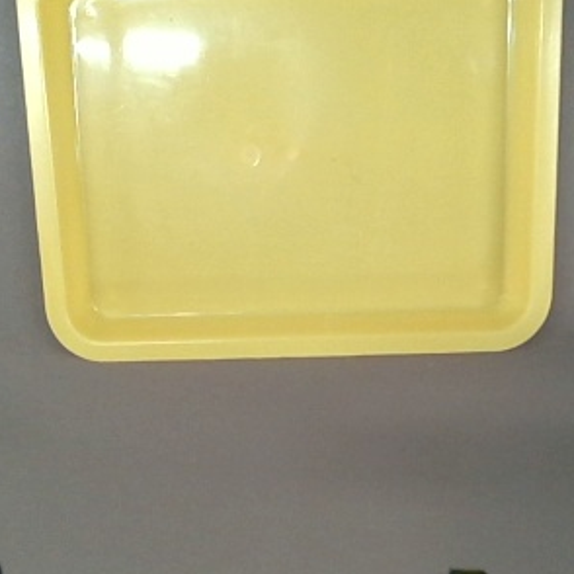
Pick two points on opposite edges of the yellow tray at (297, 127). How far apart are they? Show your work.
True span ≈ 33.4 cm
Edge pixels: (32, 150), (555, 134)
Span in pixels = √((555 − 32)² + (150 − 134)²) = 523 px
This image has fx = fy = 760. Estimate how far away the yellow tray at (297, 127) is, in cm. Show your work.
Depth = focal length × true span / span in pixels = 760 × 33.4 / 523 = 48.5 cm
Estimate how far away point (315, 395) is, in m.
0.540
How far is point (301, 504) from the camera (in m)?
0.557
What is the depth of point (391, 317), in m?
0.526
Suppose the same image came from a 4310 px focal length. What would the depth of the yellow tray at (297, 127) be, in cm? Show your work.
Depth = focal length × true span / span in pixels = 4310 × 33.4 / 523 = 275.2 cm
